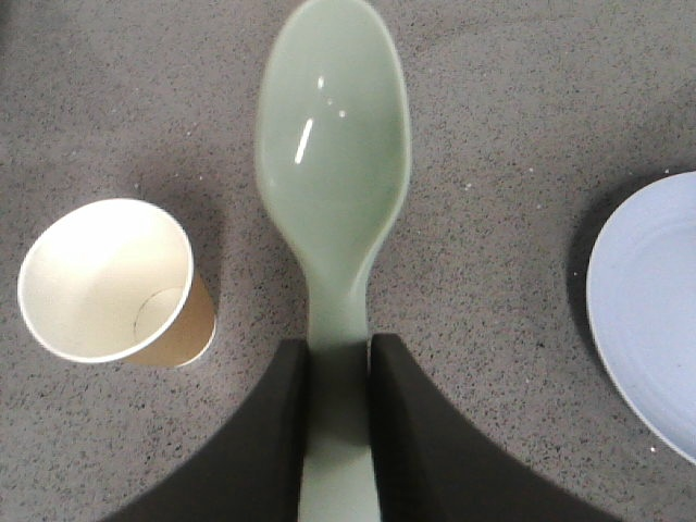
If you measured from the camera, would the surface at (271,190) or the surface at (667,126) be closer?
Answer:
Looks like the surface at (271,190).
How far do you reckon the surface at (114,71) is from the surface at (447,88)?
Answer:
Straight line: 29.9 centimetres.
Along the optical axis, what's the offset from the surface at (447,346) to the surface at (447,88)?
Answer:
It's 8.5 centimetres deeper.
